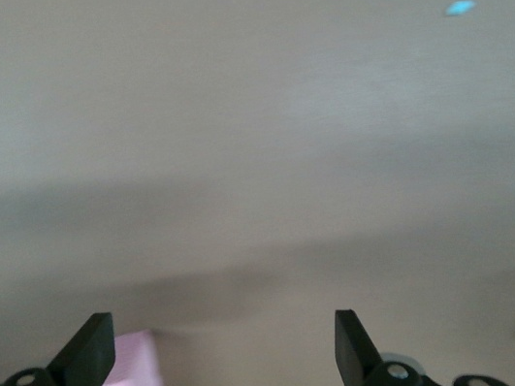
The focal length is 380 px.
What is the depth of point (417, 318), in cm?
28.3
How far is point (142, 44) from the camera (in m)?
0.254
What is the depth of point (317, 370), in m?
0.281
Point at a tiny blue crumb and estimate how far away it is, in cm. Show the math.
Location: (463, 7)
Edges: (445, 10), (474, 5)
Apparent size = √((474 − 445)² + (10 − 5)²) = 29 px
Real size ≈ 2.1 cm
Depth = focal length × real size ÷ apparent size = 380 × 2.1 ÷ 29 = 27.5 cm
